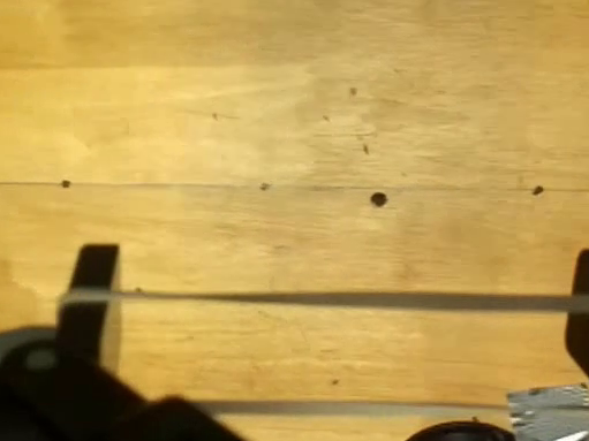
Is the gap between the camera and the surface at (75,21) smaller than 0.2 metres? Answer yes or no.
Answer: no
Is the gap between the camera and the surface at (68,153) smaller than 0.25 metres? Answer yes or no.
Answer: no
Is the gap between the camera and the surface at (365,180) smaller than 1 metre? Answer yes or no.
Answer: yes
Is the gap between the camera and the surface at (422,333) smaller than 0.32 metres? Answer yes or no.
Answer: no
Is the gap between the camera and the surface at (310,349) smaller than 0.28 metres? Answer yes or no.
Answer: no
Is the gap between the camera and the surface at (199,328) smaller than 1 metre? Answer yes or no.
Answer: yes
